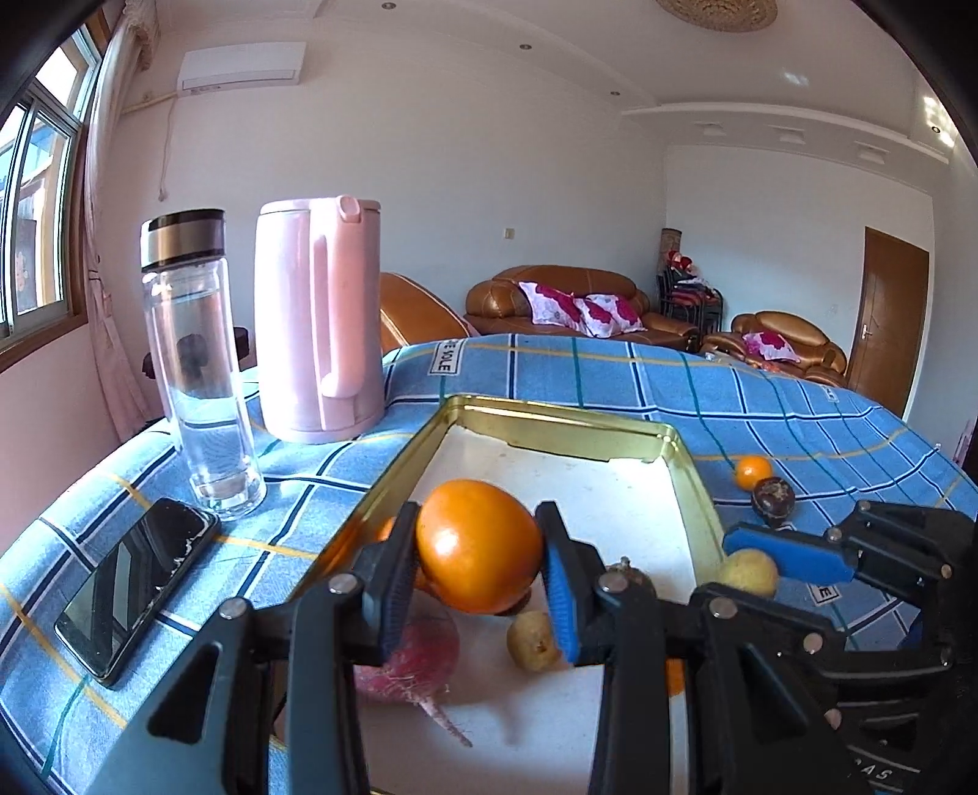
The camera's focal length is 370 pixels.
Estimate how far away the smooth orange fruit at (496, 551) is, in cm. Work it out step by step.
Physical size ≈ 3.4 cm
Endpoints: (416, 535), (541, 560)
Size in pixels = sqrt((541 - 416)^2 + (560 - 535)^2) = 127 px
Depth = focal length * physical size / size in pixels = 370 * 3.4 / 127 = 9.9 cm
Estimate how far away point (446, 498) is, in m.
0.101
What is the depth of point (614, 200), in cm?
319.9
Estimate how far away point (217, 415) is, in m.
0.209
